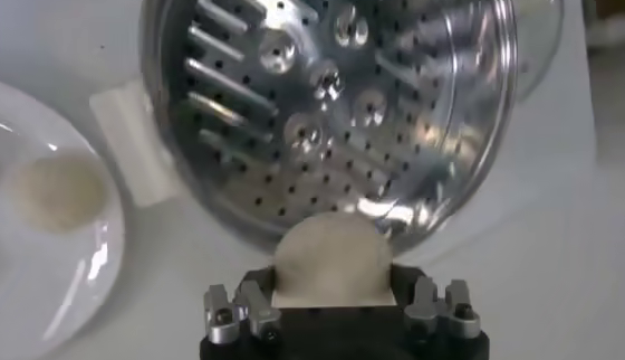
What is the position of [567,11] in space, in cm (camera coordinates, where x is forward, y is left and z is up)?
(62.0, -43.5, 28.6)

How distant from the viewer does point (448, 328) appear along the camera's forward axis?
151 mm

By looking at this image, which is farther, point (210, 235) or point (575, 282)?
point (575, 282)

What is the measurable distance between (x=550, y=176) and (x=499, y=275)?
0.684 feet

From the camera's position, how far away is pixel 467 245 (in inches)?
24.46

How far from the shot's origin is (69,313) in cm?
41.6

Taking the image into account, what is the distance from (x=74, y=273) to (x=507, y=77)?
48.5cm

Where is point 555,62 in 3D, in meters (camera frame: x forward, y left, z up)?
(0.629, -0.422, 0.204)

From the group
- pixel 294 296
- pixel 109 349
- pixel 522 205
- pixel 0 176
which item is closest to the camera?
pixel 294 296

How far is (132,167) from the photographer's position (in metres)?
0.428

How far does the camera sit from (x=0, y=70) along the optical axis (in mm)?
377

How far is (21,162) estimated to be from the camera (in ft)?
1.266

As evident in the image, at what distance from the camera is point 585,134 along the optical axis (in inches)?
26.81

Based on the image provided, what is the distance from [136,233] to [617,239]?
89.4 cm

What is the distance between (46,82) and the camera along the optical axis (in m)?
0.391

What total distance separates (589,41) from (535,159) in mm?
234

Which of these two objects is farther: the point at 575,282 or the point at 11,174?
the point at 575,282

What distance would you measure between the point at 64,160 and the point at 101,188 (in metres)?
0.044

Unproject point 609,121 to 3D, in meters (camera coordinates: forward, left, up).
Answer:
(0.699, -0.582, 0.115)

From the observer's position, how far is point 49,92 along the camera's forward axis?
1.288ft

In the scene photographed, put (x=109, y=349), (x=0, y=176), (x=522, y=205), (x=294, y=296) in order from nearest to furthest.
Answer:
(x=294, y=296), (x=0, y=176), (x=109, y=349), (x=522, y=205)

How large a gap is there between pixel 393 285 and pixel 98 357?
0.410 meters

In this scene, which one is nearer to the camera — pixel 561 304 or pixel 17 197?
pixel 17 197
